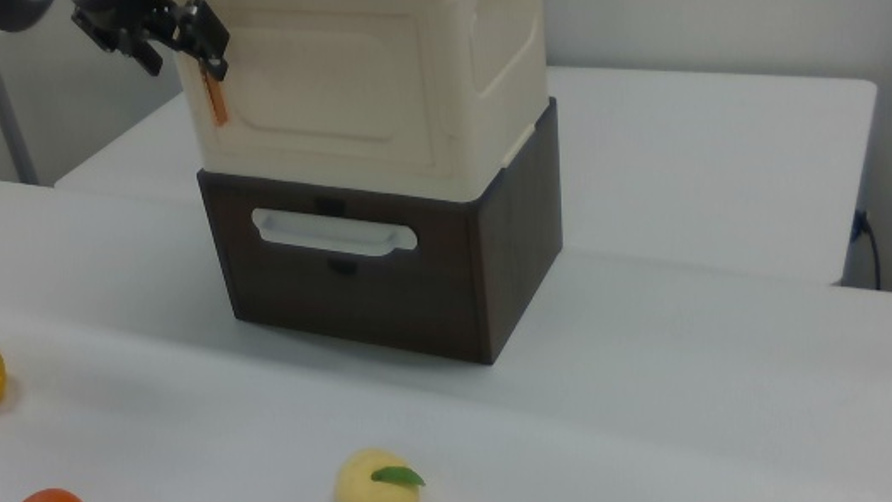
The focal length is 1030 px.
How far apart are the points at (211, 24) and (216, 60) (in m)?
0.052
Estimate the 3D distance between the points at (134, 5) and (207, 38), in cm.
7.4
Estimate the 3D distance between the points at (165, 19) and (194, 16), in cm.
2.9
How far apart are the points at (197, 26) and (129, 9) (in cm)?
6.2
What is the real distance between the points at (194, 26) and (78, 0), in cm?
10.2
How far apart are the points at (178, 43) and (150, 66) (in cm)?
9.2
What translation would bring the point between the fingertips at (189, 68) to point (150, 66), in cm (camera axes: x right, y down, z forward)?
-4.0, -0.2, 0.1
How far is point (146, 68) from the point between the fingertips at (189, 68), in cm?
4.3
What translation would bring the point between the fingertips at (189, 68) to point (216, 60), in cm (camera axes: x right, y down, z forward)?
3.6, 0.1, -4.6
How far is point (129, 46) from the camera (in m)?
0.999
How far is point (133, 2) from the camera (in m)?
0.910
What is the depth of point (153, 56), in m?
1.055
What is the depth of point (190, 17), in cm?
93.4
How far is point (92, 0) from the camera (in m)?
0.895
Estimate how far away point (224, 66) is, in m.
1.021
